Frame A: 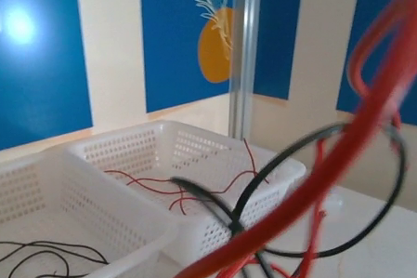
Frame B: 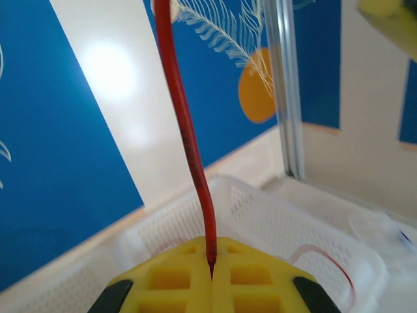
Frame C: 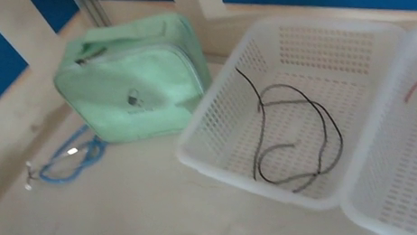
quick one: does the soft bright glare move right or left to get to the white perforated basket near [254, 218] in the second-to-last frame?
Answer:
right
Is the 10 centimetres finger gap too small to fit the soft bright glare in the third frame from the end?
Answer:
no
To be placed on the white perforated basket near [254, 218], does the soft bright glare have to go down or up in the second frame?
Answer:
down
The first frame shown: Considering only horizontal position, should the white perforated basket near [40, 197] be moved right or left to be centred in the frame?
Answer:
right
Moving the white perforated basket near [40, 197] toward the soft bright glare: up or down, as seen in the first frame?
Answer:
up
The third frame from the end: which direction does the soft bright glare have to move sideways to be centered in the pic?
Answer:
right
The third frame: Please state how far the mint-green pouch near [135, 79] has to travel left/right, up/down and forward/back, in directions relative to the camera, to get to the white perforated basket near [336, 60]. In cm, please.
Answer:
right 36.5 centimetres, up 4.0 centimetres, forward 3.6 centimetres
